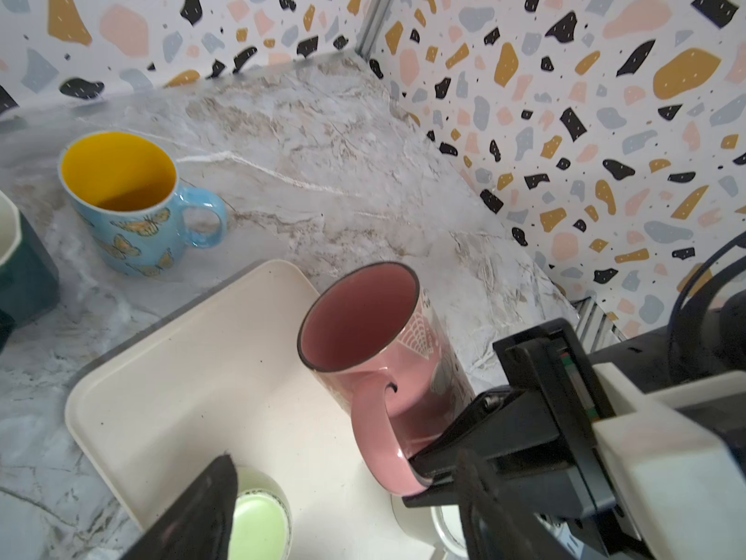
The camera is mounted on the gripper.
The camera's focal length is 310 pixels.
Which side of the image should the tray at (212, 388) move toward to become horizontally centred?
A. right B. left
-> A
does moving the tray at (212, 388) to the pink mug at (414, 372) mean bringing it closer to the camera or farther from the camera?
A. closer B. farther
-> A
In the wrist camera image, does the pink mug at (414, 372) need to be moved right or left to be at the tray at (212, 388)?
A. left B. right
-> A
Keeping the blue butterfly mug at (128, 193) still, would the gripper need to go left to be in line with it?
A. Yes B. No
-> A
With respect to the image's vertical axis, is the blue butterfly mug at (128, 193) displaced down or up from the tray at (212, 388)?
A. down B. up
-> B
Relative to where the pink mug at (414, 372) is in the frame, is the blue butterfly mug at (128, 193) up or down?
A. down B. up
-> B
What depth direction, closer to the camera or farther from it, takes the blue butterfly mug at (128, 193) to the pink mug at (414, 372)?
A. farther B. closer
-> B
